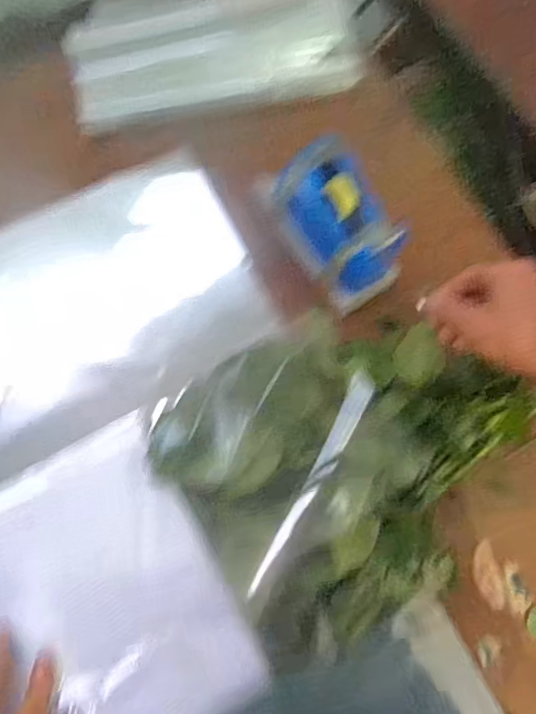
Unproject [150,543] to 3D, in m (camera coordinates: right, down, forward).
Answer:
(-0.086, 0.137, 0.373)

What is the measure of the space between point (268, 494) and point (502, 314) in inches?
8.51

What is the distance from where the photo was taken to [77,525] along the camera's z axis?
14.42 inches

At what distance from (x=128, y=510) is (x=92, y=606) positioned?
0.068 meters

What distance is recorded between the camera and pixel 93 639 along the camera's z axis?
1.131ft

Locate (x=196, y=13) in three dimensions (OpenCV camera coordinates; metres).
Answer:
(-0.090, -0.426, 0.657)

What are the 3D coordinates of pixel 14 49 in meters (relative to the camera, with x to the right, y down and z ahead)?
(-0.364, -0.439, 0.737)

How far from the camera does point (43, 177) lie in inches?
32.11

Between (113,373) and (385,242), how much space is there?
0.310 m

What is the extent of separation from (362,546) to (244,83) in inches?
22.43

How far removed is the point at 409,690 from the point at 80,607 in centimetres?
34.8

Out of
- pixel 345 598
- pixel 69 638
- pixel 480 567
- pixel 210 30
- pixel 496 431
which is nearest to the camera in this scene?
pixel 69 638

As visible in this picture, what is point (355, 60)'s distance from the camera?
0.667 meters

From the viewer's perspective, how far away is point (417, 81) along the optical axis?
65.5 cm

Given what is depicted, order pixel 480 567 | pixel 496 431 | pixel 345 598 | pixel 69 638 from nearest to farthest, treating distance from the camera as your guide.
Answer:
pixel 69 638, pixel 345 598, pixel 496 431, pixel 480 567

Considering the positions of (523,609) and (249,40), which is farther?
(249,40)

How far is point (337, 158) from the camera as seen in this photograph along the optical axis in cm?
49.0

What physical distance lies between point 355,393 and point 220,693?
23.1cm

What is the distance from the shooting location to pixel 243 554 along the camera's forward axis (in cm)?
38.6

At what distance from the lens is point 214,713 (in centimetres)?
34.9

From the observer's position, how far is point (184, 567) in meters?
0.376

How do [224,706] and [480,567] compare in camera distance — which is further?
[480,567]

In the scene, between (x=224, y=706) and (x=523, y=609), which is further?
(x=523, y=609)
